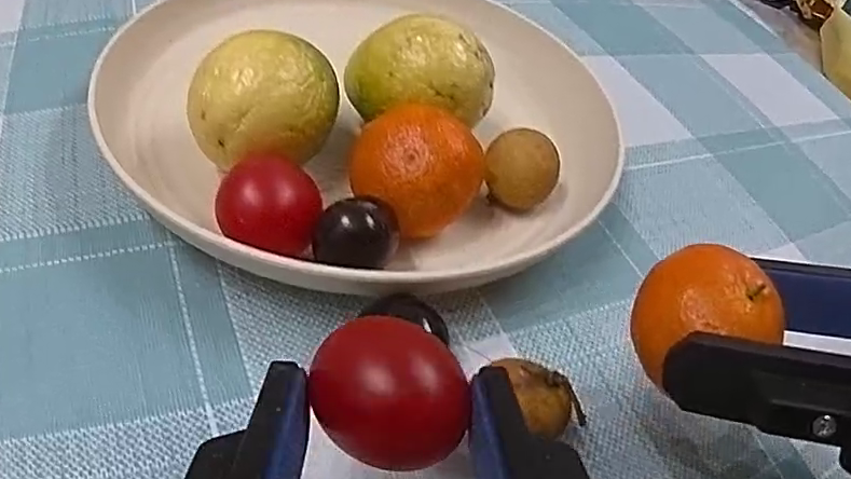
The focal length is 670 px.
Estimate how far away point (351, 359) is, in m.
0.12
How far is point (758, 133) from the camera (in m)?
0.31
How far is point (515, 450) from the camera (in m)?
0.10
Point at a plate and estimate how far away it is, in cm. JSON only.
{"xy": [138, 82], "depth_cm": 24.3}
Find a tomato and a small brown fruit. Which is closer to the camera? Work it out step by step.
Tomato: pixel (390, 394), depth ≈ 11.5 cm
Small brown fruit: pixel (522, 165), depth ≈ 21.4 cm
Comparison: 11.5 < 21.4
Closer to the camera: tomato
